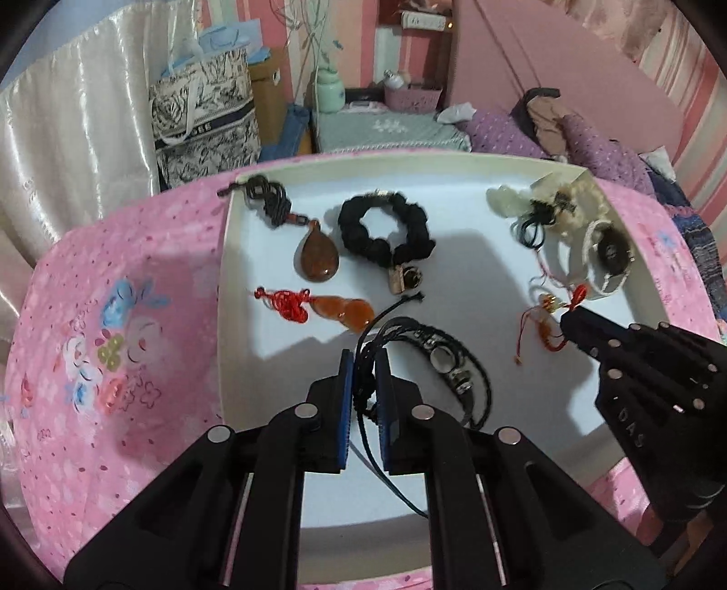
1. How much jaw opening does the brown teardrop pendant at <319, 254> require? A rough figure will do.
~2 cm
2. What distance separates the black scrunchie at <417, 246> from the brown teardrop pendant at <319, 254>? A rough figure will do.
~6 cm
